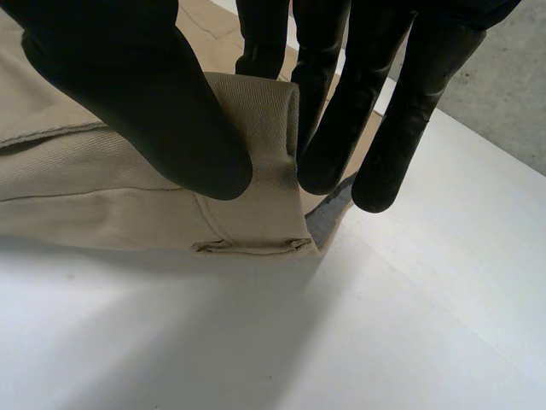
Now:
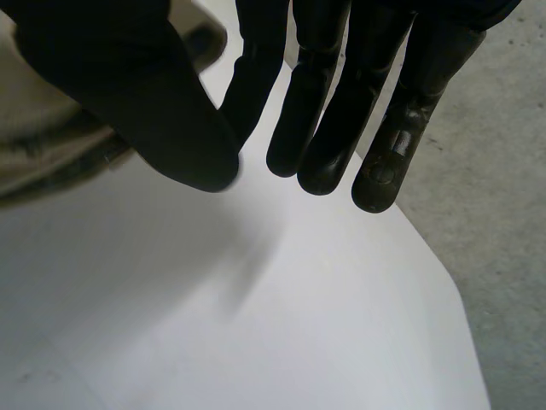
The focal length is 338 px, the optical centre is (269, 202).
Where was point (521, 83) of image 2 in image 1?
out of view
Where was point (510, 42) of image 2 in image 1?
out of view
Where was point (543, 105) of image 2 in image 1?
out of view
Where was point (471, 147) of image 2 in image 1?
out of view
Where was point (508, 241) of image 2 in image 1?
out of view
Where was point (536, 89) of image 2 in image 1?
out of view
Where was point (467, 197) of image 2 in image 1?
out of view
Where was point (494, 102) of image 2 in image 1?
out of view
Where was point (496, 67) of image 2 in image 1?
out of view
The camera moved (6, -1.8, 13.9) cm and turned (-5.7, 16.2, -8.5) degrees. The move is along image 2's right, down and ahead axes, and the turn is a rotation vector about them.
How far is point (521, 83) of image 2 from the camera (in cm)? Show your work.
In image 1: out of view, so can't triangulate
Estimated depth: about 49.1 cm
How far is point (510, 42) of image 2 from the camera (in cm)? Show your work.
In image 1: out of view, so can't triangulate
Estimated depth: about 47.9 cm
